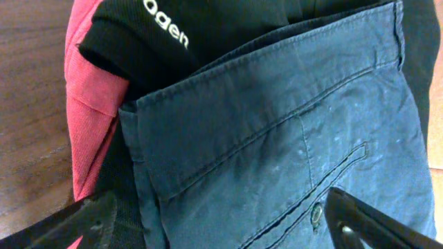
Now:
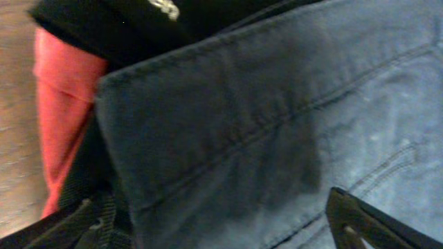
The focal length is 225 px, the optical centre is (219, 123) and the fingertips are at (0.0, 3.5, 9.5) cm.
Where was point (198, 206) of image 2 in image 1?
[210, 197]
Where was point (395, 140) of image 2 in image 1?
[351, 140]
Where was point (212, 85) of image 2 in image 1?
[220, 102]
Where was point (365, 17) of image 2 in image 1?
[326, 47]
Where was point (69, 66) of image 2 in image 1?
[98, 86]
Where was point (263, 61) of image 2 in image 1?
[255, 82]
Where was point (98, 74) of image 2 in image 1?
[122, 92]
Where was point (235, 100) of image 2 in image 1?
[236, 113]
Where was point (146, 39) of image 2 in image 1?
[164, 64]
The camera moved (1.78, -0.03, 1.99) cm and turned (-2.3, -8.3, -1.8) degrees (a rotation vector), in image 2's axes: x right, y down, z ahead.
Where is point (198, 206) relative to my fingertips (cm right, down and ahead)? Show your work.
In image 1: (210, 197)
Lens distortion: small
With the camera's turn undone = (210, 197) rotated by (2.3, 8.3, 1.8) degrees = (240, 188)
Disparity in x = 240 − 198 = 42 px
Pixels from centre = 240 − 219 = 21 px
Depth = (focal length × move right − pixels from centre × move ahead) / disparity = (225 × 1.78 − 21 × 1.99) / 42 = (400.5 − 41.79) / 42 = 358.71 / 42 = 8.5 cm
Right of the camera = (x − centre x) × depth / focal length = (198 − 219) × 8.5 / 225 = -0.8 cm
Down from the camera = (y − centre y) × depth / focal length = (206 − 123) × 8.5 / 225 = 3.1 cm
From the fingertips = (right, down, depth) − fingertips = (-0.8, 3.1, 8.5) − (0.0, 3.5, 9.5) = (-0.8, -0.4, -1.0) cm
Would the fingertips close on that exact spot? yes
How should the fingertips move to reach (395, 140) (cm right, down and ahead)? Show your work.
In image 1: (351, 140)
Lens distortion: small
With the camera's turn undone = (351, 140) rotated by (2.3, 8.3, 1.8) degrees = (398, 137)
Disparity in x = 398 − 395 = 3 px, too small to triangulate
Depth by eye ≈ 13.7 cm
Right of the camera ≈ 10.9 cm
Down from the camera ≈ 1.1 cm
From the fingertips = (right, down, depth) − fingertips = (10.9, 1.1, 13.7) − (0.0, 3.5, 9.5) = (10.9, -2.4, 4.2) cm
Would the fingertips close on that exact spot? no
